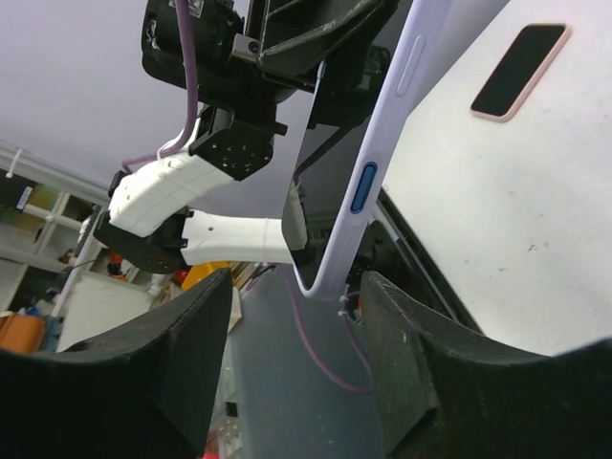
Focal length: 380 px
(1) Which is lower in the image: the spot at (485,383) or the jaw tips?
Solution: the spot at (485,383)
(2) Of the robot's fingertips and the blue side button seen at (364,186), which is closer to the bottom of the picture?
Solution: the robot's fingertips
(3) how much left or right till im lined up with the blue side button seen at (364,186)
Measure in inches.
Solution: right 0.9
